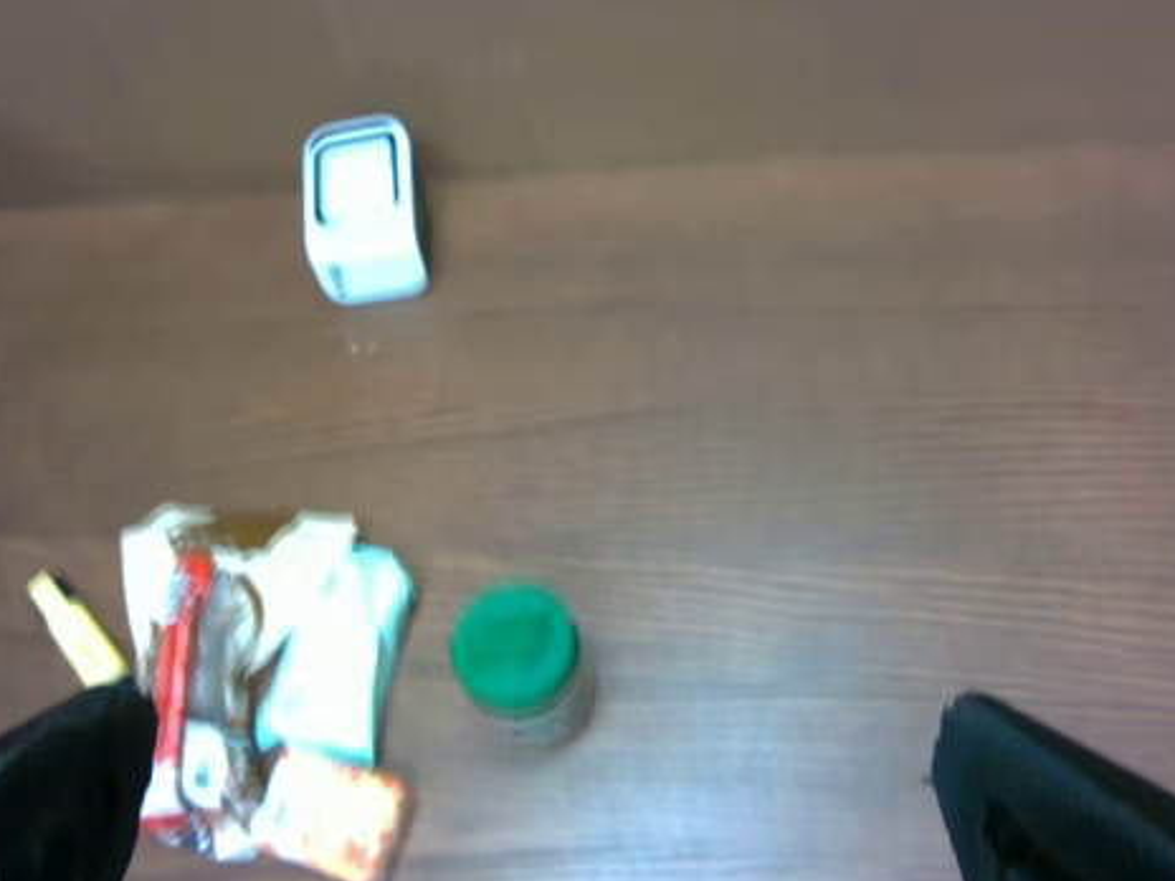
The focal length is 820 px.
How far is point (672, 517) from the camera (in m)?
0.53
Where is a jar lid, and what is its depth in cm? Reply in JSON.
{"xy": [512, 649], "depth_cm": 42.0}
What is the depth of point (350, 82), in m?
0.69
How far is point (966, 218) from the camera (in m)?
0.62
